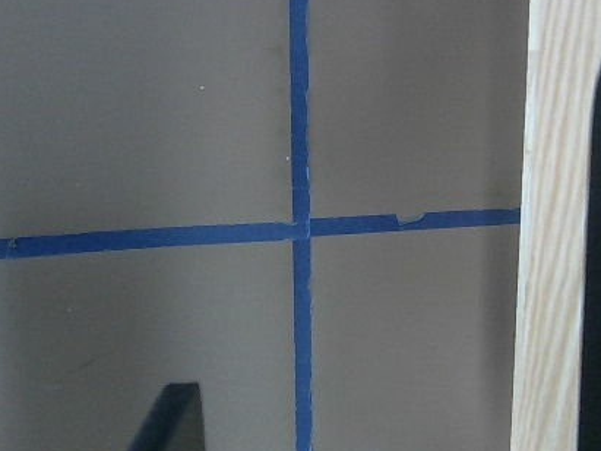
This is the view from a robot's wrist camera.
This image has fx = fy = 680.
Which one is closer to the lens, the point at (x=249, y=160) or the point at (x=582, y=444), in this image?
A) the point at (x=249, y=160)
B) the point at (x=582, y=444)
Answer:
B)
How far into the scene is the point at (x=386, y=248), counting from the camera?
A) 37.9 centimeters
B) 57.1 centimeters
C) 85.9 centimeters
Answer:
A)
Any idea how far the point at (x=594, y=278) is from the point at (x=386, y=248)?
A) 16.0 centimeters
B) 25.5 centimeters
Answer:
B)
